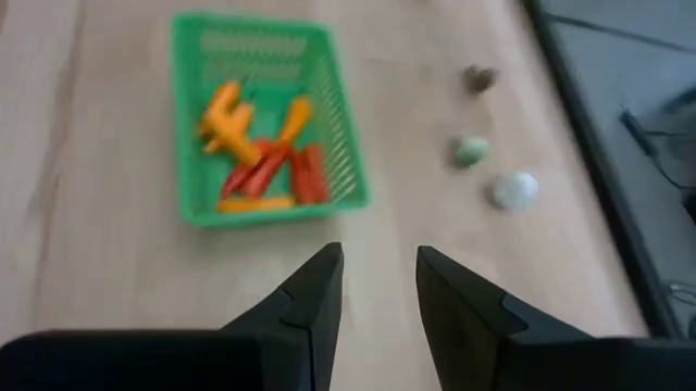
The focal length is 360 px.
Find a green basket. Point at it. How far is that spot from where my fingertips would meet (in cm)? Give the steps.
Where the fingertips would meet: at (385, 258), depth ≈ 10.9 cm
Green basket: at (272, 53), depth ≈ 27.8 cm
Ahead = object depth - fingertip depth = 27.8 - 10.9 = 16.9 cm
Right of the fingertips ≈ -7.3 cm
Down from the fingertips ≈ -13.2 cm
Total distance = √(ahead² + right² + down²) = √(16.9² + (-7.3)² + (-13.2)²) = 22.7 cm
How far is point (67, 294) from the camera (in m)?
0.206
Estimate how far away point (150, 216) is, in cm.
23.6
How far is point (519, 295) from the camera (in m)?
0.307
